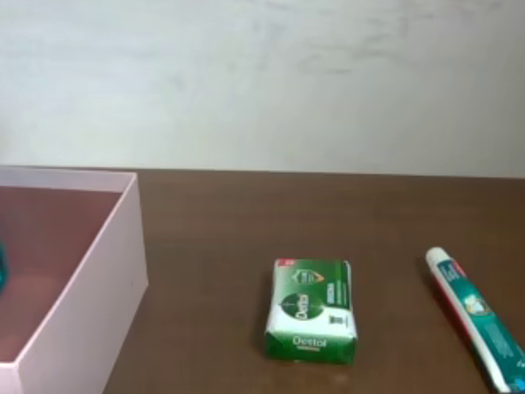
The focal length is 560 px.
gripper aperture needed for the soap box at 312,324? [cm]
5.2

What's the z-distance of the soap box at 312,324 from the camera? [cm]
34.7

